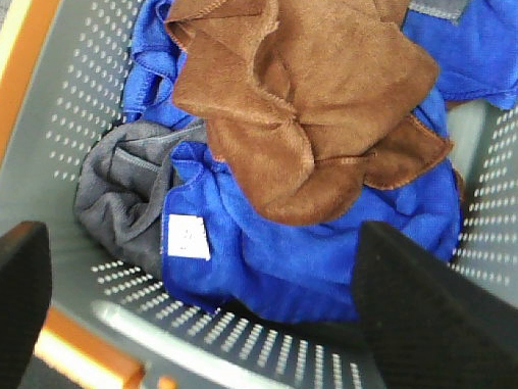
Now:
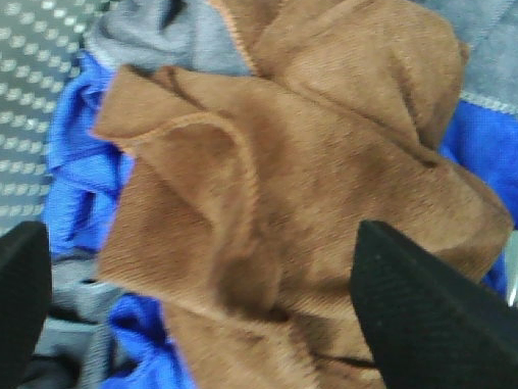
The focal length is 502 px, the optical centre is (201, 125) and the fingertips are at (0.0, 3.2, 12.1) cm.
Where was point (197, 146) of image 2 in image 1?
[238, 17]
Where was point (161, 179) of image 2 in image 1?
[214, 40]
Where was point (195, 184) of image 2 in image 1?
[236, 40]
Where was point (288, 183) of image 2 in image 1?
[295, 44]
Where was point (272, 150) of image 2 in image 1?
[286, 24]
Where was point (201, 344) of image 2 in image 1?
[237, 144]
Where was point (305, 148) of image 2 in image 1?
[307, 23]
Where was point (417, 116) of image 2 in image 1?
[380, 9]
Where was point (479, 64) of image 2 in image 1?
out of view
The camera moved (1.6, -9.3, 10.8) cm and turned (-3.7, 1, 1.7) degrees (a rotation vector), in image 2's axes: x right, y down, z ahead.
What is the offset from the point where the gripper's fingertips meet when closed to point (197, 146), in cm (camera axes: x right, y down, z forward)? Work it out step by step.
Match in image 1: (238, 17)
Lens distortion: small
With the camera's turn undone = (238, 17) rotated by (3.7, -1, -1.7) degrees = (226, -18)
Parallax in y = -18 - 146 = -164 px
Pixels from centre = -18 - 125 = -143 px
Depth = (focal length * move down - pixels from centre * move ahead) / parallax = (502 * (-9.3) - (-143) * 10.8) / (-164) = (-4668.6 - (-1544.4)) / (-164) = -3124.2 / (-164) = 19.0 cm
Right of the camera = (x - centre x) * depth / focal length = (197 - 201) * 19.0 / 502 = -0.2 cm
Down from the camera = (y - centre y) * depth / focal length = (146 - 125) * 19.0 / 502 = 0.8 cm
Offset = (right, down, depth) - fingertips = (-0.2, 0.8, 19.0) - (0.0, 3.2, 12.1) = (-0.2, -2.4, 6.9) cm
Between the fingers? no
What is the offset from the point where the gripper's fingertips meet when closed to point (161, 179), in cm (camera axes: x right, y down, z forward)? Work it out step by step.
Match in image 1: (214, 40)
Lens distortion: small
With the camera's turn undone = (214, 40) rotated by (3.7, -1, -1.7) degrees = (202, 6)
Parallax in y = 6 - 179 = -173 px
Pixels from centre = 6 - 125 = -119 px
Depth = (focal length * move down - pixels from centre * move ahead) / parallax = (502 * (-9.3) - (-119) * 10.8) / (-173) = (-4668.6 - (-1285.2)) / (-173) = -3383.4 / (-173) = 19.6 cm
Right of the camera = (x - centre x) * depth / focal length = (161 - 201) * 19.6 / 502 = -1.6 cm
Down from the camera = (y - centre y) * depth / focal length = (179 - 125) * 19.6 / 502 = 2.1 cm
Offset = (right, down, depth) - fingertips = (-1.6, 2.1, 19.6) - (0.0, 3.2, 12.1) = (-1.6, -1.1, 7.5) cm
Between the fingers? no
